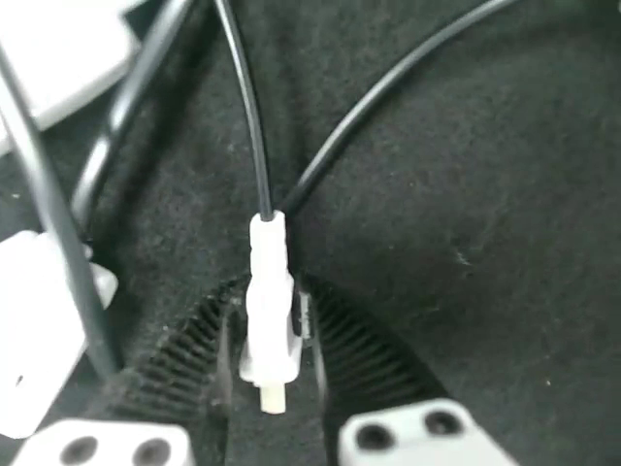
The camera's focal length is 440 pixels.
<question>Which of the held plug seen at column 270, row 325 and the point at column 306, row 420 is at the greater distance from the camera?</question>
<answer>the point at column 306, row 420</answer>
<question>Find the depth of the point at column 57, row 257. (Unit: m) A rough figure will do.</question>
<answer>approximately 0.08 metres</answer>
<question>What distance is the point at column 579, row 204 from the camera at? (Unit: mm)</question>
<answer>approximately 111 millimetres</answer>
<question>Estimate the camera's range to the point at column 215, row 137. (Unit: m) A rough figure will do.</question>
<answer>approximately 0.10 metres</answer>
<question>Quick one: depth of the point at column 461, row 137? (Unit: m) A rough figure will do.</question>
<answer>approximately 0.10 metres</answer>
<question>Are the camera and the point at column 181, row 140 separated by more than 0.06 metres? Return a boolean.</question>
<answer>true</answer>
